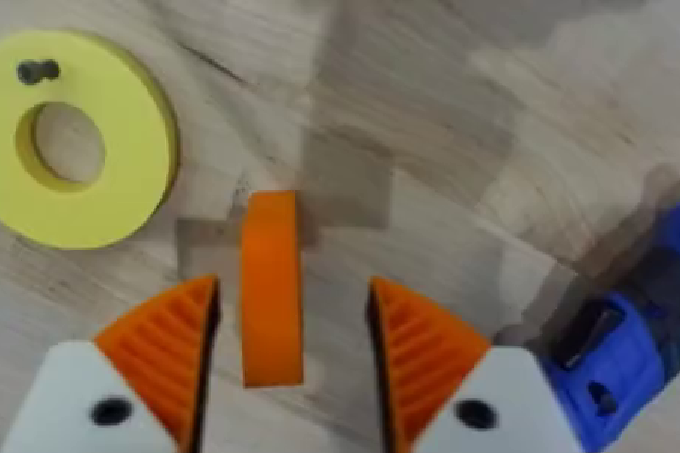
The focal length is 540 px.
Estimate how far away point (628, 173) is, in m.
0.233
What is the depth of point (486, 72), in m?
0.218
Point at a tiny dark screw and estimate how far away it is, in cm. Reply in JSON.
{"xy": [36, 72], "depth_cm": 19.6}
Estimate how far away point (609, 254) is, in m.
0.248
